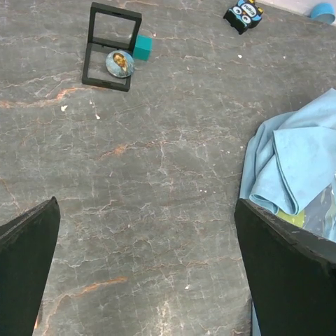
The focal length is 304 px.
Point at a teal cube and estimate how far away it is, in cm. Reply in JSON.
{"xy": [143, 47], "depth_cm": 45.8}
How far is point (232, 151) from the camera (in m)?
0.464
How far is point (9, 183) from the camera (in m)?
0.367
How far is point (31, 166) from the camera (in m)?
0.380
